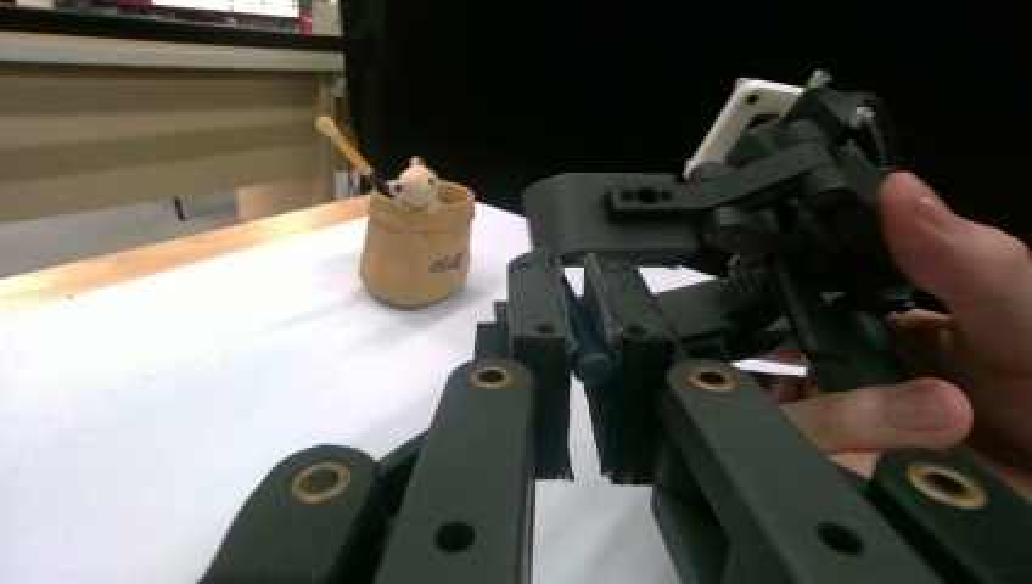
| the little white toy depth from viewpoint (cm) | 34.2 |
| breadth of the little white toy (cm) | 3.2 |
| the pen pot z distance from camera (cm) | 37.0 |
